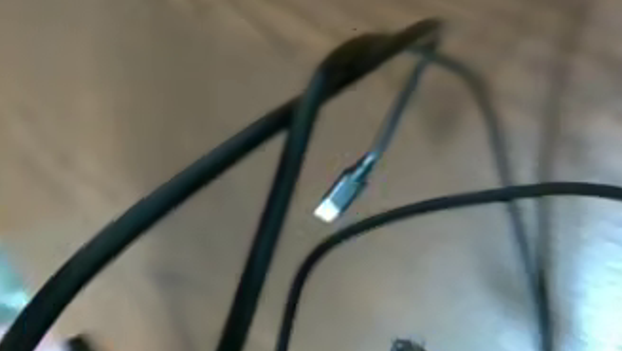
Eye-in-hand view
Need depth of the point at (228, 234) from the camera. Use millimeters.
400
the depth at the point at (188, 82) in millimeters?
405
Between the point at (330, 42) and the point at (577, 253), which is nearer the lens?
point at (577, 253)
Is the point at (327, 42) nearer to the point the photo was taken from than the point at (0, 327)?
Yep
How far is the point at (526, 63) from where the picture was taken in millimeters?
238
